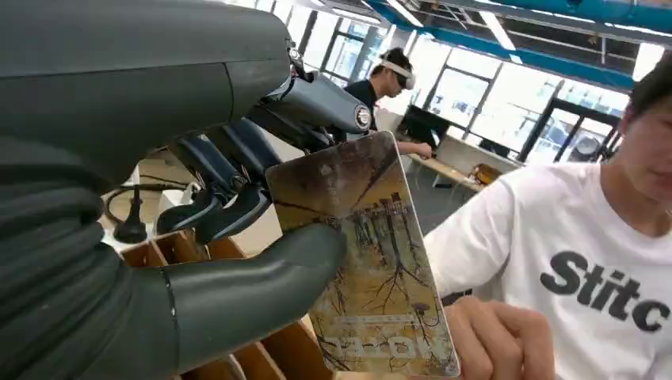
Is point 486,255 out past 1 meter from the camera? No
